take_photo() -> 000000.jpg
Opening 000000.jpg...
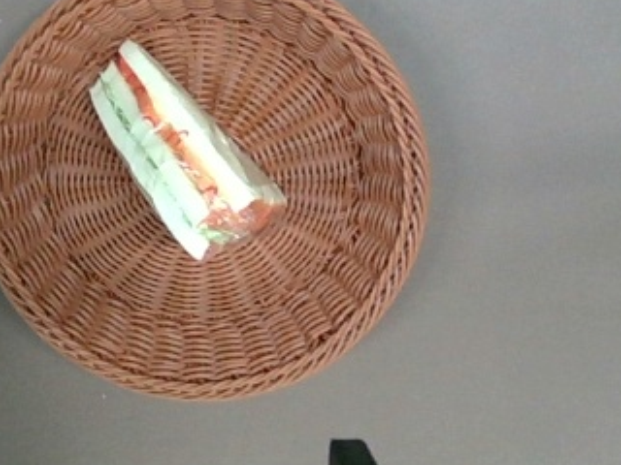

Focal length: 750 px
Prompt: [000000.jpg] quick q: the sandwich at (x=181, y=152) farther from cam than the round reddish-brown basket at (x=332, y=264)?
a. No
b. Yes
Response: a. No

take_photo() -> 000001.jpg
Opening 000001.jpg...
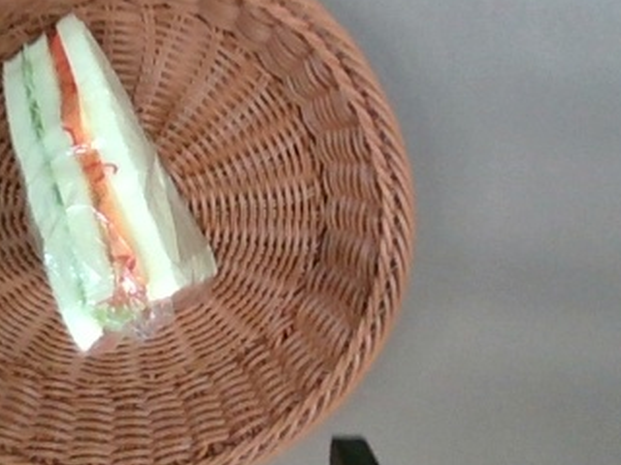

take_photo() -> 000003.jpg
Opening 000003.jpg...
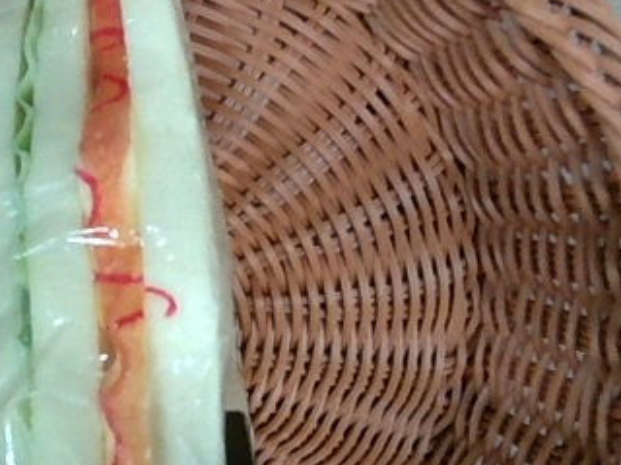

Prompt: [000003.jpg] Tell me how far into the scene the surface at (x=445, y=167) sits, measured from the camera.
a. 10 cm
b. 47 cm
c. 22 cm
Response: c. 22 cm

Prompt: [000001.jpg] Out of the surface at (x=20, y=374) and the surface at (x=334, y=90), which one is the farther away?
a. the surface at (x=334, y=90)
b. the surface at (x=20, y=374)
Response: b. the surface at (x=20, y=374)

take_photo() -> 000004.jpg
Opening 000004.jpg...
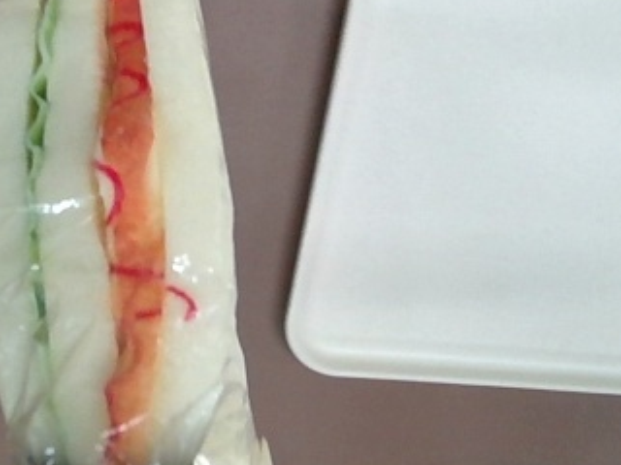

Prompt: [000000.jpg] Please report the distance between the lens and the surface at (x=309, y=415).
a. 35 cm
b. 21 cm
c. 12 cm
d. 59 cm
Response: d. 59 cm

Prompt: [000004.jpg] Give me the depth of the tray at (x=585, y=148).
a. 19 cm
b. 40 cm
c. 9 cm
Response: b. 40 cm

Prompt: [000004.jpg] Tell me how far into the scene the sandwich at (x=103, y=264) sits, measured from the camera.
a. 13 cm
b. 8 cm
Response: a. 13 cm

